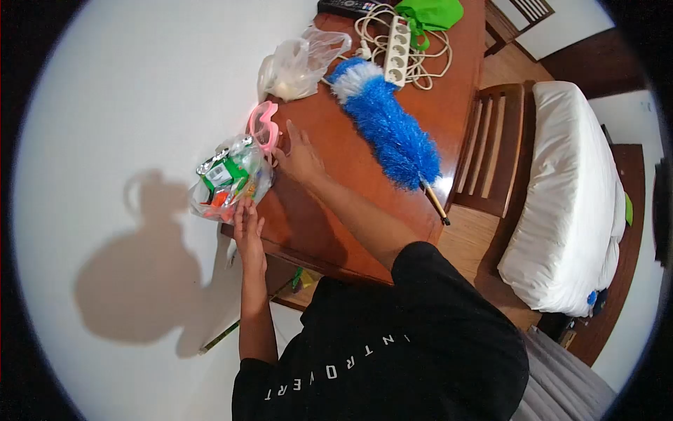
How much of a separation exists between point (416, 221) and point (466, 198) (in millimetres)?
164

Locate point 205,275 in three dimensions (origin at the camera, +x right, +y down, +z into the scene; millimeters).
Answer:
(-385, 180, 503)

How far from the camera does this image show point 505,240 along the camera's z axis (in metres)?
1.318

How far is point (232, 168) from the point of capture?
1.304ft

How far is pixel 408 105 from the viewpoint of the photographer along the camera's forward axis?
53.3 cm

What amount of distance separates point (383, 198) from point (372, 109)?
0.227 m

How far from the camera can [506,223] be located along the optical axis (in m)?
1.340

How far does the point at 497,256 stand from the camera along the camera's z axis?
133.3 cm

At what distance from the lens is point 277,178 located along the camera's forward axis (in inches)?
21.56

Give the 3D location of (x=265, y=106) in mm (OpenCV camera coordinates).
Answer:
(-201, -280, 494)

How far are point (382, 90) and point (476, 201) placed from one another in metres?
0.379

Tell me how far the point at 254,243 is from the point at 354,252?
10.98 inches

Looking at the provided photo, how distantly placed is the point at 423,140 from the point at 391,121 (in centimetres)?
10.0

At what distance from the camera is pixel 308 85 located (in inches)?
15.72

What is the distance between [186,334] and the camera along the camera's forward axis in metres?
0.393

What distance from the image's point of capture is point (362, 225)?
35.0 cm

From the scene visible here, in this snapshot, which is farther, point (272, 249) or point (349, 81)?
point (272, 249)

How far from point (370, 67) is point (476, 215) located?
123.0 cm

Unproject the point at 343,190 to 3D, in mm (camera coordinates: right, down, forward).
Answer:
(4, -38, 381)

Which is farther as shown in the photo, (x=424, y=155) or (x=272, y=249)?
(x=272, y=249)
